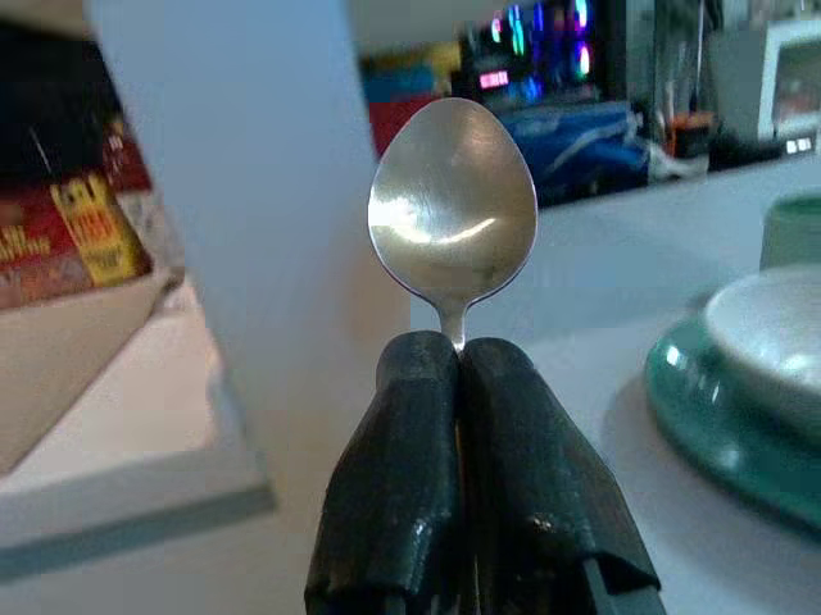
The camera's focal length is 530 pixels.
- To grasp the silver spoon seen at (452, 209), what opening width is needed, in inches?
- approx. 1.8 in
